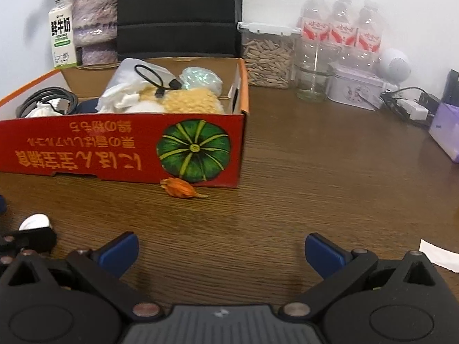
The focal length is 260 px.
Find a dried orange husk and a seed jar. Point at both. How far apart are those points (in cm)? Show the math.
Dried orange husk: pixel (182, 188), depth: about 20.7 cm
Seed jar: pixel (269, 57), depth: about 44.5 cm
Gap in the image plane: about 26.1 cm
Depth gap = 44.5 - 20.7 = 23.8 cm
Total distance = sqrt(gap in the image plane^2 + depth gap^2) = sqrt(26.1^2 + 23.8^2) = 35.3 cm
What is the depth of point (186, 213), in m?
0.199
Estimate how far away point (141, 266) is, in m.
0.157
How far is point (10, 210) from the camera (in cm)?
18.3
